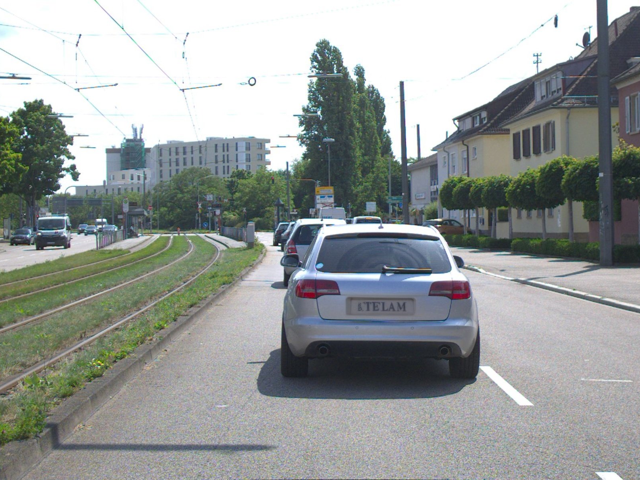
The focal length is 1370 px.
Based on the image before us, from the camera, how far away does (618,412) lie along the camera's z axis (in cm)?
1105

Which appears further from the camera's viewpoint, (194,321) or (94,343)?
(194,321)

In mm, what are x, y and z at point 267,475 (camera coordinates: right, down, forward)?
(-313, 1391, 8171)

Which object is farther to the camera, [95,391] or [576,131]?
[576,131]

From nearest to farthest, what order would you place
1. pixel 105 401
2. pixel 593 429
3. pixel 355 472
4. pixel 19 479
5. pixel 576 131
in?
pixel 19 479, pixel 355 472, pixel 593 429, pixel 105 401, pixel 576 131

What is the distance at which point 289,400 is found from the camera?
11487mm

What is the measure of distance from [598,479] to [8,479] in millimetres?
3411

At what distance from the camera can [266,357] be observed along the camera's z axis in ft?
48.9

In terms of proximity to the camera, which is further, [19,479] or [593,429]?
[593,429]

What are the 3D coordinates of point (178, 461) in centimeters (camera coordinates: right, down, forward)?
(-90, 139, 870)

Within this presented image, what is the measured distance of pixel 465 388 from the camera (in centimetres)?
1235

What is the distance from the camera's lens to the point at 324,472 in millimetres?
8163

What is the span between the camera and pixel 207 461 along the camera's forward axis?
8567 mm

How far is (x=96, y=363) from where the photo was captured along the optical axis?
13479 millimetres

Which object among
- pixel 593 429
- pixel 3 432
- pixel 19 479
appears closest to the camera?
pixel 19 479

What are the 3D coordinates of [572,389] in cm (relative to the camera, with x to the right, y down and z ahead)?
(227, 134, 1229)

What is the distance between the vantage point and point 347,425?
32.6 feet

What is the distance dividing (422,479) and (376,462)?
563 mm

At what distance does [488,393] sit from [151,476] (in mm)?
4571

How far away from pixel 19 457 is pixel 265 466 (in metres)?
1.46

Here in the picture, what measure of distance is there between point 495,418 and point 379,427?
1.01 metres

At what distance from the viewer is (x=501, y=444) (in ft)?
30.7

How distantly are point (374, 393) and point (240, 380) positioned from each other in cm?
150
